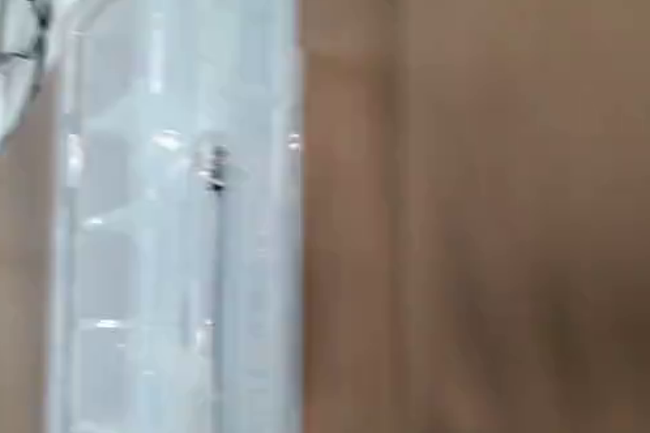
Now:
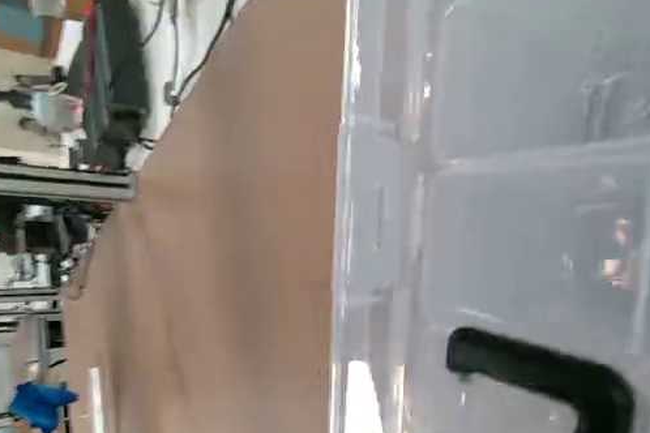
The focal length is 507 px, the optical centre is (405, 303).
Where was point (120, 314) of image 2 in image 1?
out of view
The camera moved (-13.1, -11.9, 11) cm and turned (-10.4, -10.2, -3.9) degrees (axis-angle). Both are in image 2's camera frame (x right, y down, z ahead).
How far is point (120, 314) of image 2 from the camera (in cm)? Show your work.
Match in image 1: out of view, so can't triangulate
Depth ≈ 94.3 cm
